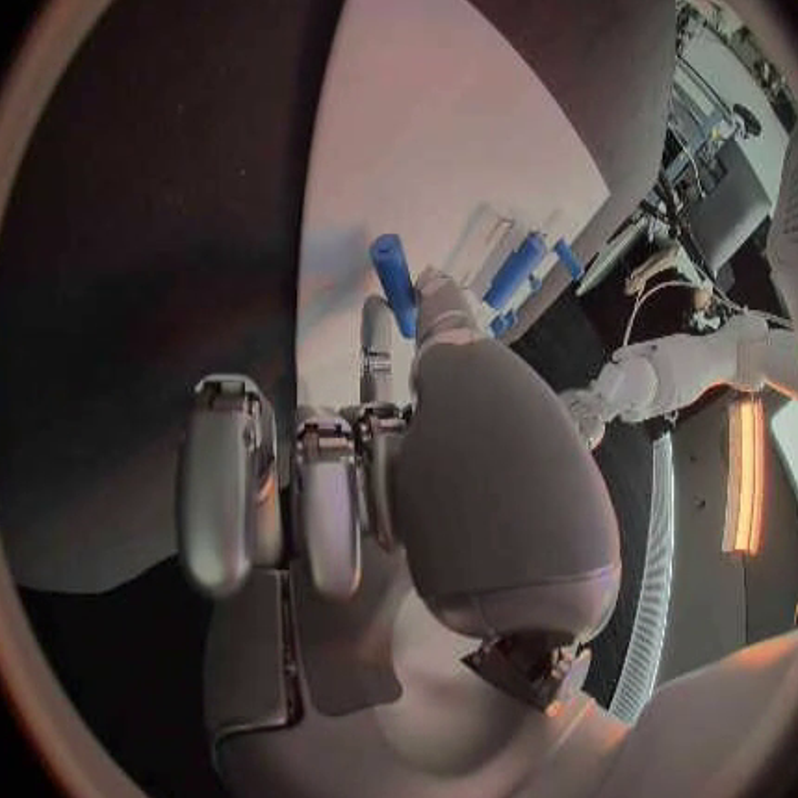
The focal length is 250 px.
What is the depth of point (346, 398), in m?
0.235
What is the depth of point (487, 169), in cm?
11.2
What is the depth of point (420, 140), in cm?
8.1
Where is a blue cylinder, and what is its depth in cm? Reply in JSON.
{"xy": [514, 271], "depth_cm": 17.4}
